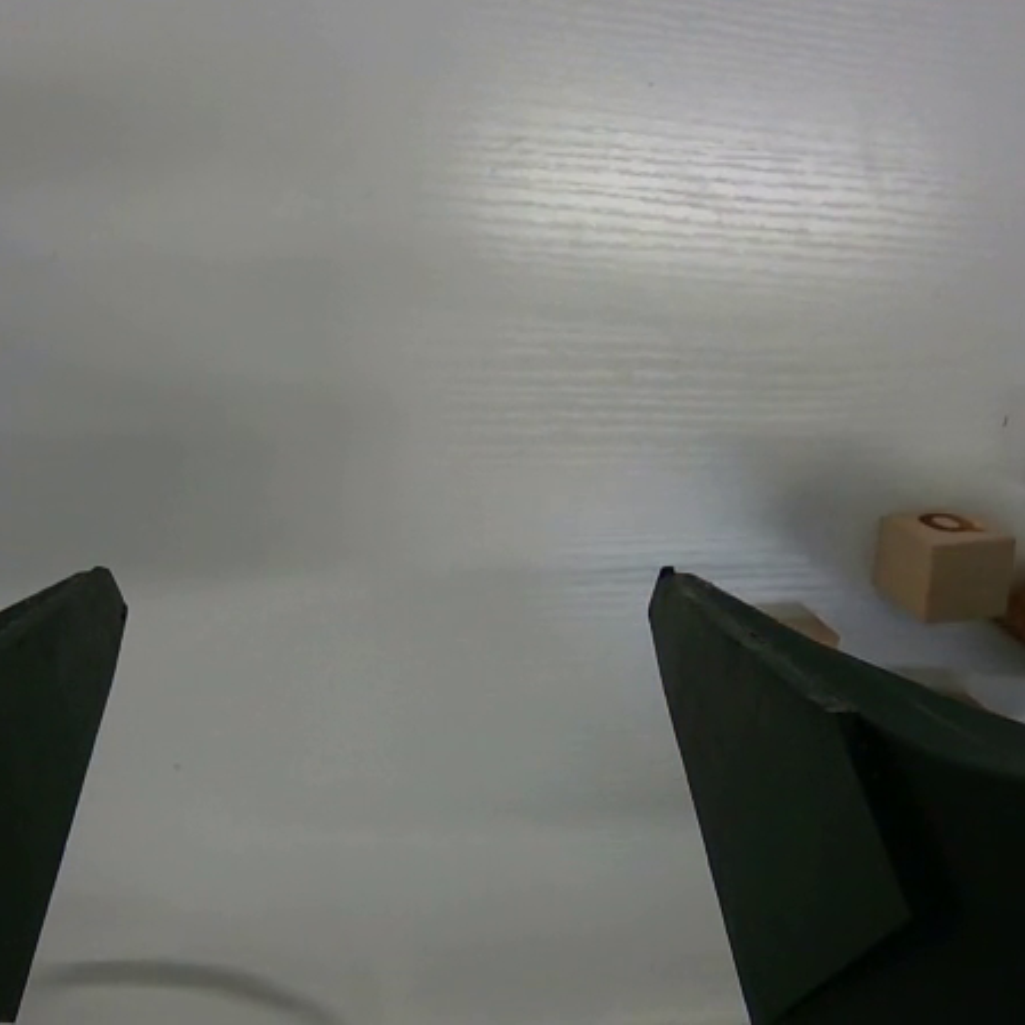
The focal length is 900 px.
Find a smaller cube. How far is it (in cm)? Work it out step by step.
Location: (943, 567)
Edges: (936, 621), (951, 513)
Span in pixels = √((951 − 936)² + (621 − 513)²) = 109 px
True span ≈ 3.8 cm
Depth = focal length × true span / span in pixels = 900 × 3.8 / 109 = 31.4 cm
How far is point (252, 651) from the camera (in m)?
0.306
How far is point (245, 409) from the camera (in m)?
0.279
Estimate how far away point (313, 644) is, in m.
0.307
